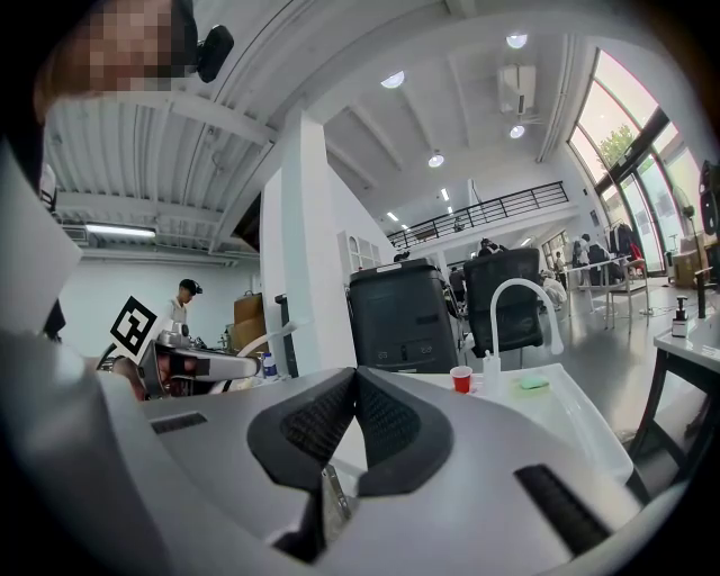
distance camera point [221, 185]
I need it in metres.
1.67
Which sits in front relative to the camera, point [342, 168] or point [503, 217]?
point [503, 217]
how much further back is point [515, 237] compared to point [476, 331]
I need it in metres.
3.08
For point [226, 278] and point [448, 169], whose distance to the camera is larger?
point [448, 169]
